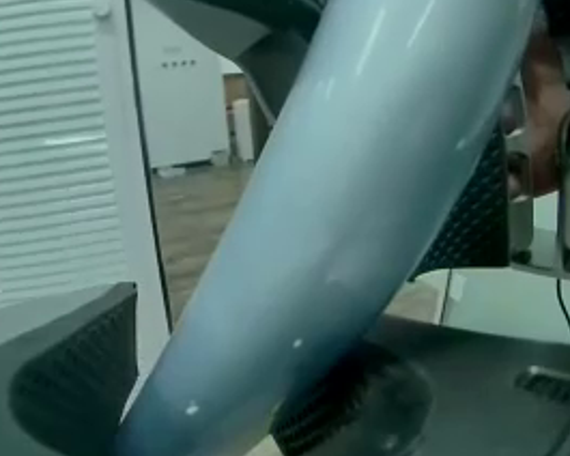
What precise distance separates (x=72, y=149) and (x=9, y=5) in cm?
27.6

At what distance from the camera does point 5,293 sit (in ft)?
1.559

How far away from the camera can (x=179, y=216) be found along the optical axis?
2873 millimetres

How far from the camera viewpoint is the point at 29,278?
48.9cm

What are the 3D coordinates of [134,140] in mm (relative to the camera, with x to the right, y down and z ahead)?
(-255, -142, 500)

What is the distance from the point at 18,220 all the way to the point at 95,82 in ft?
0.930

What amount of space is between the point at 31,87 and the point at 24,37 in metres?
0.087

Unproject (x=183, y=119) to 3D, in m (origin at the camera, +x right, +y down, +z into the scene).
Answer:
(-1.343, -1.455, 4.096)

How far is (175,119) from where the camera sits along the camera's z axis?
13.220ft

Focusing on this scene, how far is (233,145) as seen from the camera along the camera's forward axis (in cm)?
464.4

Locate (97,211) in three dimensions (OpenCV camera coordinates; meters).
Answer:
(-0.323, -0.014, 0.513)

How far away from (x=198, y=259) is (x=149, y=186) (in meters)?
1.674

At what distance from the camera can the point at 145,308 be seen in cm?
63.0

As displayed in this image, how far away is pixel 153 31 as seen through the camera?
3431 millimetres

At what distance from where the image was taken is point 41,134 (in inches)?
16.34

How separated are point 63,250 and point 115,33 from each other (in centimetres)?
40.5

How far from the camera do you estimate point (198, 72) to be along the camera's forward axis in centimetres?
397.8
